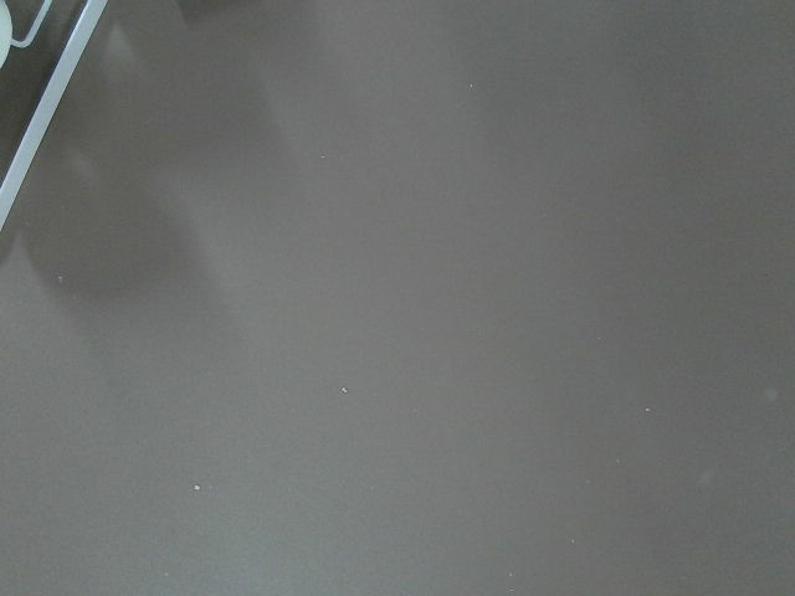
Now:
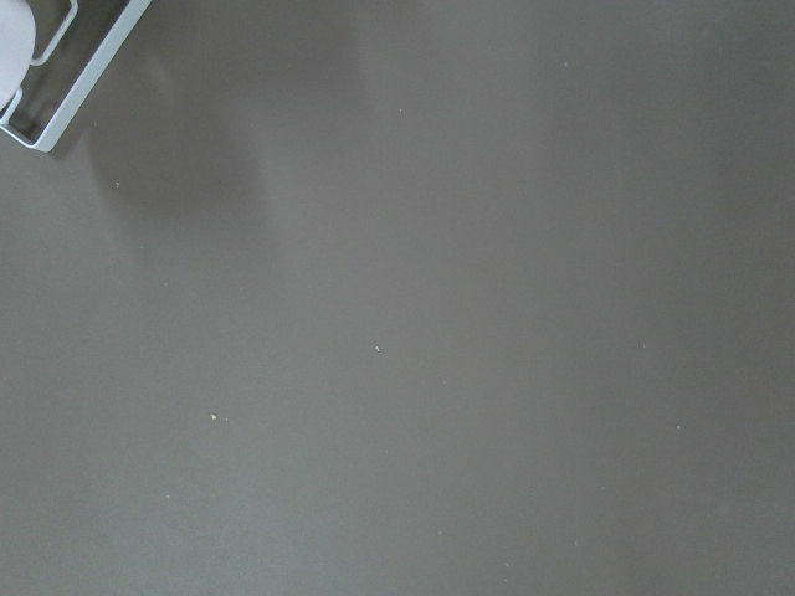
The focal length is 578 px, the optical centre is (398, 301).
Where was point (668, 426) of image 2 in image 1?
[638, 410]
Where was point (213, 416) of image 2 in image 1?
[196, 487]
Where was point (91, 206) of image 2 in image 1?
[38, 305]
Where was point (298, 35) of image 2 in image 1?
[210, 103]
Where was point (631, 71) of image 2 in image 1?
[535, 80]
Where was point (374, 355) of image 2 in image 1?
[343, 397]
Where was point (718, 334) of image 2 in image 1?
[667, 313]
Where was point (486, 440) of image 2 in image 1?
[467, 457]
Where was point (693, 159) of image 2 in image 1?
[610, 152]
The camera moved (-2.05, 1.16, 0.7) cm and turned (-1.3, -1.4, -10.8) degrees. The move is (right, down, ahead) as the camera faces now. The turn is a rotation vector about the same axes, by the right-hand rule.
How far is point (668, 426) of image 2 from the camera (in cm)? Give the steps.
In image 1: (638, 410)
Lens distortion: small
With the camera's turn undone = (638, 410) rotated by (1.3, 1.4, 10.8) degrees = (630, 442)
Disparity in x = 630 - 668 = -38 px
Pixels from centre = 630 - 398 = 232 px
Depth = (focal length · move right - pixels from centre · move ahead) / disparity = (578 · (-2.05) - 232 · 0.7) / (-38) = (-1184.9 - 162.4) / (-38) = -1347.3 / (-38) = 35.5 cm
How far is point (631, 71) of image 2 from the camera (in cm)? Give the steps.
In image 1: (535, 80)
Lens distortion: small
With the camera's turn undone = (535, 80) rotated by (1.3, 1.4, 10.8) degrees = (592, 95)
Disparity in x = 592 - 631 = -39 px
Pixels from centre = 592 - 398 = 194 px
Depth = (focal length · move right - pixels from centre · move ahead) / disparity = (578 · (-2.05) - 194 · 0.7) / (-39) = (-1184.9 - 135.8) / (-39) = -1320.7 / (-39) = 33.9 cm
